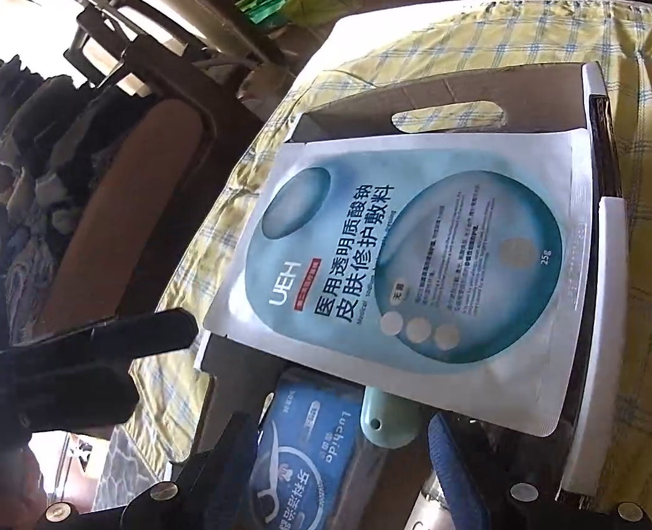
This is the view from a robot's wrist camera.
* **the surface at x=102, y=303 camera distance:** 720 mm
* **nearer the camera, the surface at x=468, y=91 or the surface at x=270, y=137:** the surface at x=468, y=91
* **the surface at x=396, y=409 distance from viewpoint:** 128 mm
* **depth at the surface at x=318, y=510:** 138 mm
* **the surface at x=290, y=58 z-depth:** 1208 mm
